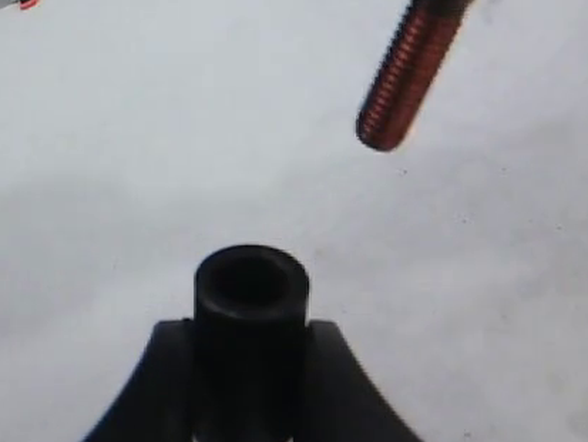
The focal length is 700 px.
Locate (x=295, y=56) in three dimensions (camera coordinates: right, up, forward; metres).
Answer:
(0.001, 0.108, 0.453)

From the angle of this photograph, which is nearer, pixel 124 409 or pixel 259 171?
pixel 124 409

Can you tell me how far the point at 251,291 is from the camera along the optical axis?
11.0 centimetres

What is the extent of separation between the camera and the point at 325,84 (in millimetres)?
430

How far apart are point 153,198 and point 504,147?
20.3 cm

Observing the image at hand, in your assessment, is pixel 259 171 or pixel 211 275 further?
pixel 259 171

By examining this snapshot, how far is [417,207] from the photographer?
0.360 meters

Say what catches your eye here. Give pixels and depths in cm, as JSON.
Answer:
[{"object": "sleeve", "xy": [251, 288], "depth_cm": 11.0}]

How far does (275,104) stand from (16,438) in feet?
0.781

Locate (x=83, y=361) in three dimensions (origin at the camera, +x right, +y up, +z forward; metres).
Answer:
(-0.112, -0.075, 0.370)

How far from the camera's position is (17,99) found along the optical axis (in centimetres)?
52.8

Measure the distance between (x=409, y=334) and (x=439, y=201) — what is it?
0.072 meters

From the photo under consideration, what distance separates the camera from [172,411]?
0.087 m

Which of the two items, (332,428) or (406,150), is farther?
(406,150)

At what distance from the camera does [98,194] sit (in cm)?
43.9

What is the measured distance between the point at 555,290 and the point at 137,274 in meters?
0.215

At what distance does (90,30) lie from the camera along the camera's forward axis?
0.548 metres

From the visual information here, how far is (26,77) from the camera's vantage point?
54.0 centimetres
